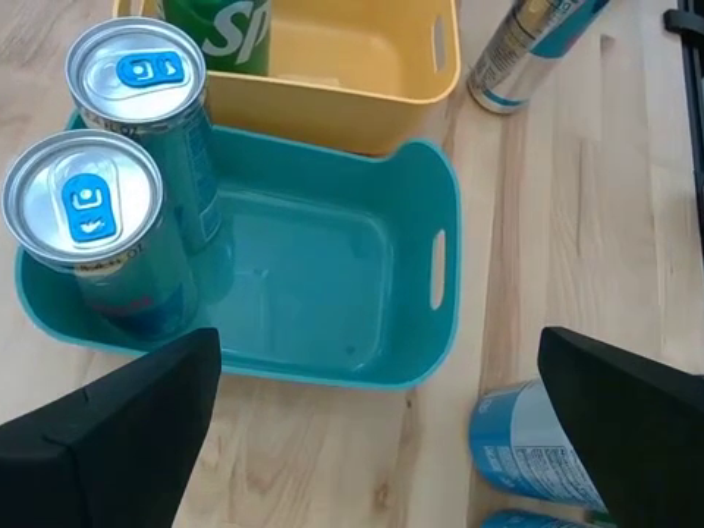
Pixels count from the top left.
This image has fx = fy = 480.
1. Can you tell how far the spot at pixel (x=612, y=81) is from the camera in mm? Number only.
453
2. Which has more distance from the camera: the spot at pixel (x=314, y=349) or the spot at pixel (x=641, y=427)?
spot at pixel (x=314, y=349)
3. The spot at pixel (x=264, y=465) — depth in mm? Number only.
272
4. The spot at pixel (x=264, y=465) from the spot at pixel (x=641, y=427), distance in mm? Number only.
236
